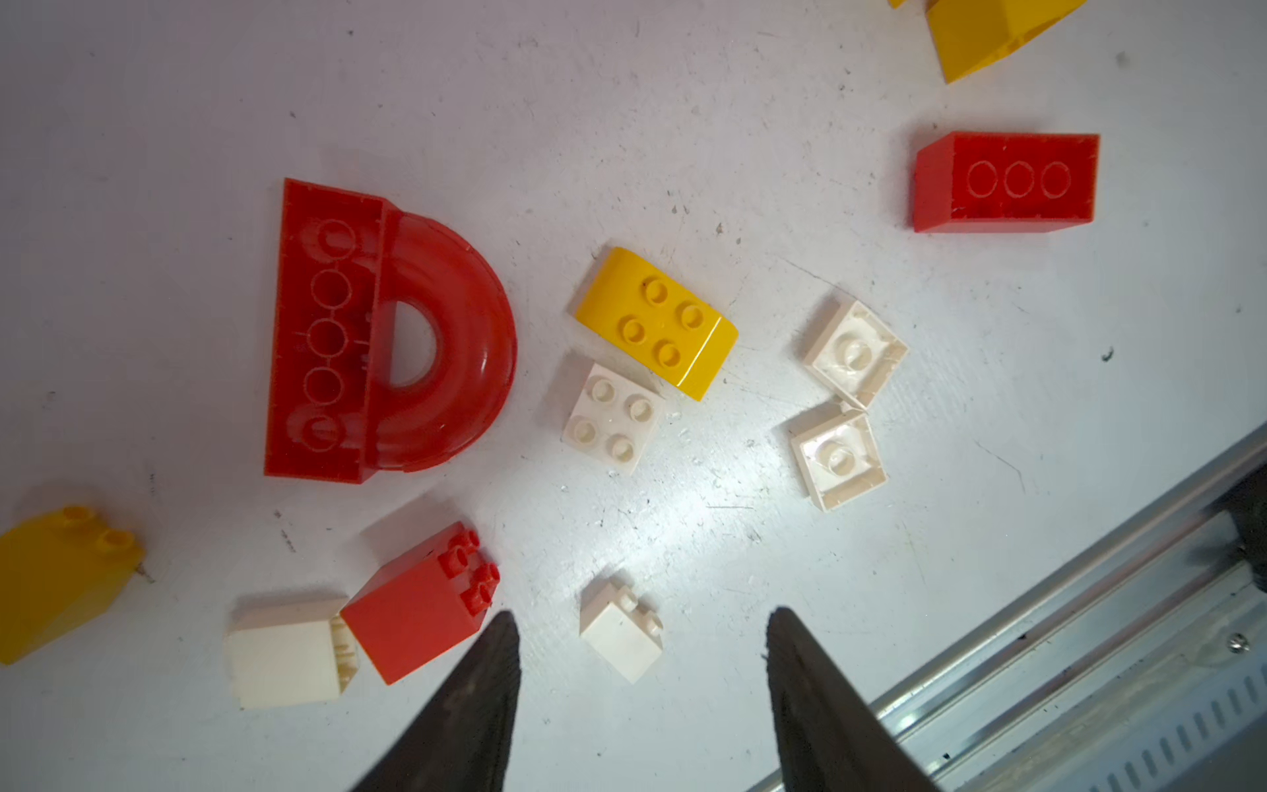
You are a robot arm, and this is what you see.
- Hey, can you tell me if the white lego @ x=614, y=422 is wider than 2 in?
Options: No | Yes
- No
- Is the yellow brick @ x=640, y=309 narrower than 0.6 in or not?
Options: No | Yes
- No
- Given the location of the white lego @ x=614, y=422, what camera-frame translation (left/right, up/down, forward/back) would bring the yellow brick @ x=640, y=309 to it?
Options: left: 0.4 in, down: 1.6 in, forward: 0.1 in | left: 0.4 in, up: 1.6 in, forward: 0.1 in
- left: 0.4 in, down: 1.6 in, forward: 0.1 in
